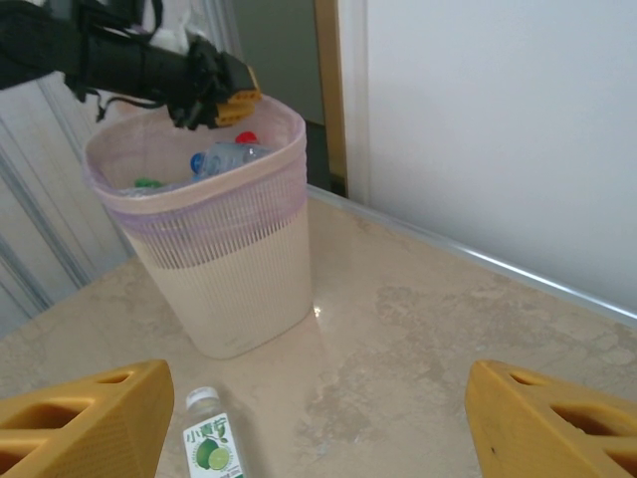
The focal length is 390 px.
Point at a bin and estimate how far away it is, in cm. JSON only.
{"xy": [234, 280], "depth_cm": 47.6}
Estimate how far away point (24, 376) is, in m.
0.588
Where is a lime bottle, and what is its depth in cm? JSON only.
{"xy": [211, 443], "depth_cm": 44.3}
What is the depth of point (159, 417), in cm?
8.9
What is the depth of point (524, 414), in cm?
6.9
